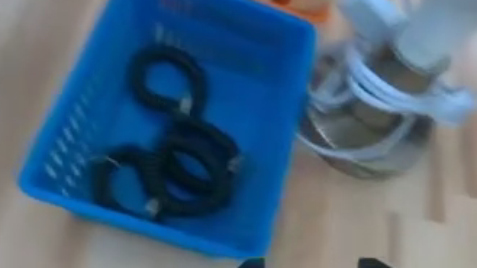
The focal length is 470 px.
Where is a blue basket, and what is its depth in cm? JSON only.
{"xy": [68, 149], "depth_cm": 23.6}
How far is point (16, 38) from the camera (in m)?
0.290
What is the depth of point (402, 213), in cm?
32.0
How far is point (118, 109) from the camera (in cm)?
28.6
